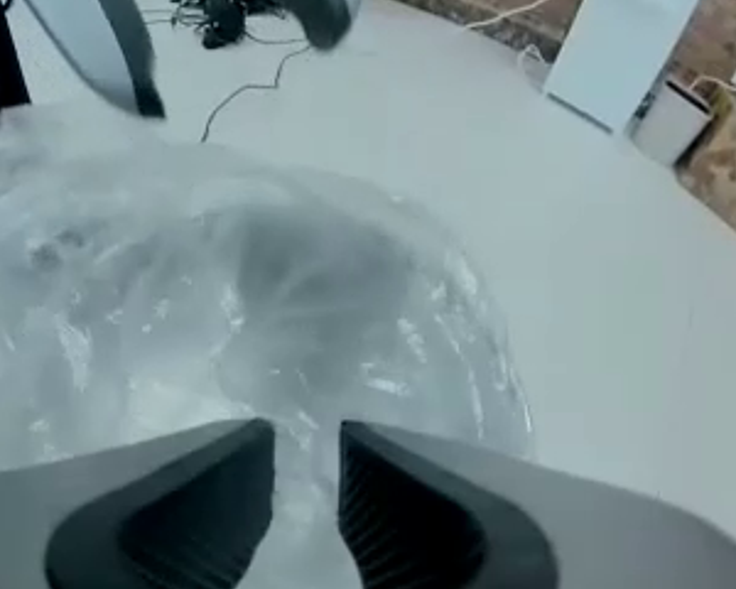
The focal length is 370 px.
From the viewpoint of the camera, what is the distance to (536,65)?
1.31 m

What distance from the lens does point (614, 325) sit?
631 millimetres

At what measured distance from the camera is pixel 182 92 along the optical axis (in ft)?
2.46

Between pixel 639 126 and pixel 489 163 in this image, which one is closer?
pixel 489 163

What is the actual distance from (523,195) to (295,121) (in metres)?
0.53

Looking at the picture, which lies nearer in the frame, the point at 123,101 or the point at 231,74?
the point at 123,101

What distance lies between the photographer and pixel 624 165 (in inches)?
38.67

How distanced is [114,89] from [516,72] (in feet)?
4.97

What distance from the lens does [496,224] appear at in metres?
0.70

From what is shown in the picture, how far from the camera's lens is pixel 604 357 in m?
0.59

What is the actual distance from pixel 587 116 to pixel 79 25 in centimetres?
144.0

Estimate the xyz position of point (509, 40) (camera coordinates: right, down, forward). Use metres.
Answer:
(0.664, -1.093, 1.391)

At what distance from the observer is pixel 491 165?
0.81 m

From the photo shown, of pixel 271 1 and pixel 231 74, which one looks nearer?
pixel 231 74

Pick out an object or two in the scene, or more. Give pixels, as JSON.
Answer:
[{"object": "bag", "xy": [190, 278]}]

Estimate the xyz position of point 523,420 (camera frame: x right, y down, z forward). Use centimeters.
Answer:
(21.6, 17.6, 50.0)

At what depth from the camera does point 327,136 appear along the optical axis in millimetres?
747

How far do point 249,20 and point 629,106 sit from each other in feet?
4.36
